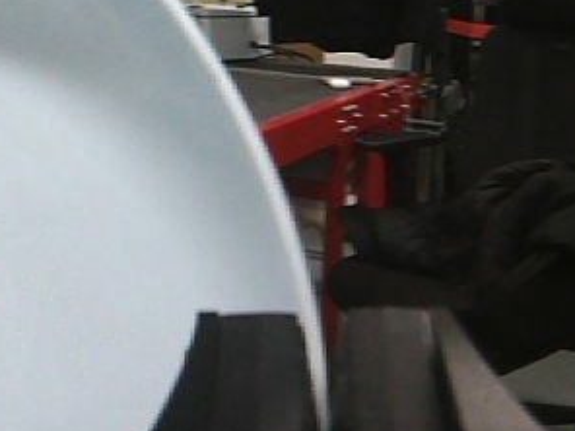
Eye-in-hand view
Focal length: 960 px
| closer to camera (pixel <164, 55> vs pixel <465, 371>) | Pixel <465, 371>. |
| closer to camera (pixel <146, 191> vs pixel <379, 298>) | Pixel <146, 191>. |
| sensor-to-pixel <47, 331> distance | 0.170m. |
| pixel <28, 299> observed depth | 0.172m. |
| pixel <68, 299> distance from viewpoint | 0.169m. |
